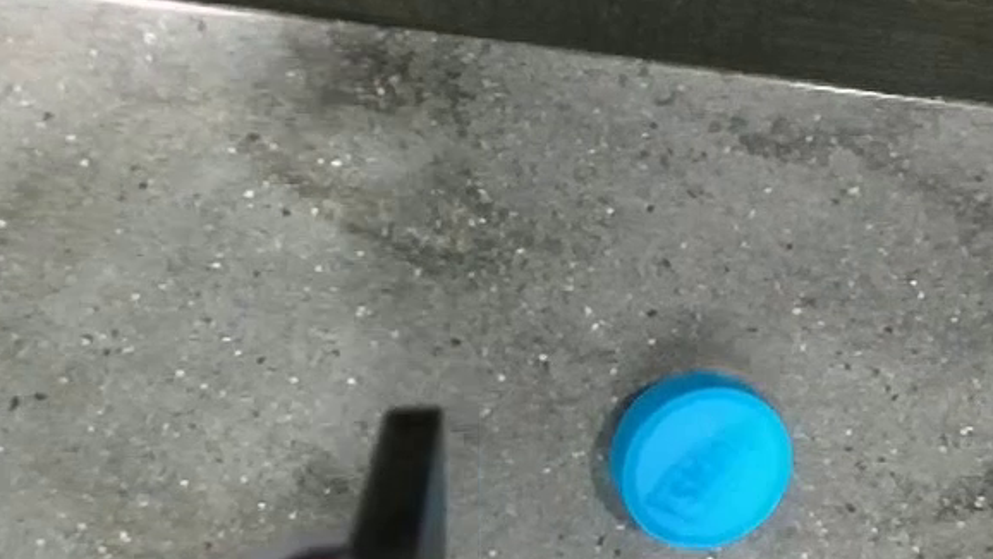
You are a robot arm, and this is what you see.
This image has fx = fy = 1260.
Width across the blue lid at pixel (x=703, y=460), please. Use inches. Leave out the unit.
3
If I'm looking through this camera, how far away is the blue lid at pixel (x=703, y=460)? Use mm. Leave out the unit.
516
